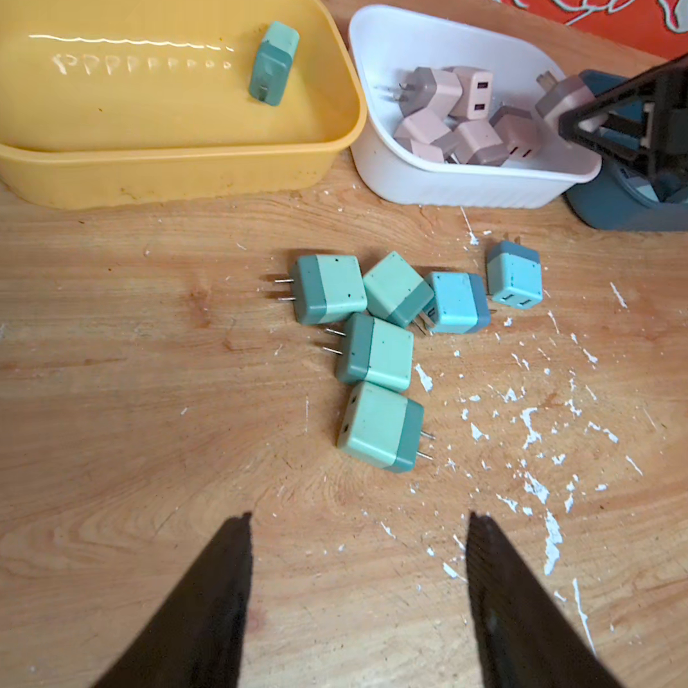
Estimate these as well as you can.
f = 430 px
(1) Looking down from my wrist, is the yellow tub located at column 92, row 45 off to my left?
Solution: yes
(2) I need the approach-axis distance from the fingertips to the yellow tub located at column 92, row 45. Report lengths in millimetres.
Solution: approximately 300 millimetres
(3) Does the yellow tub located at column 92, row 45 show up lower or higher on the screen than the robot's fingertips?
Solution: higher
